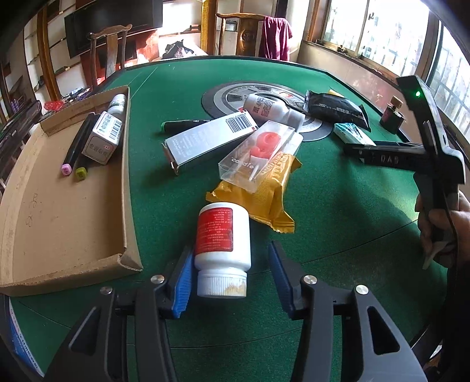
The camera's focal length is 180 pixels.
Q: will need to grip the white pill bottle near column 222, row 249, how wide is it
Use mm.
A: Probably around 33 mm.
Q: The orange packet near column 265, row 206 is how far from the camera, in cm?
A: I'd estimate 12.5 cm.
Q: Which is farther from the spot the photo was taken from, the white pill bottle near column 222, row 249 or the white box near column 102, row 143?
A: Probably the white box.
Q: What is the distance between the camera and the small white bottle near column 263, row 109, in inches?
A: The small white bottle near column 263, row 109 sits about 8.1 in away.
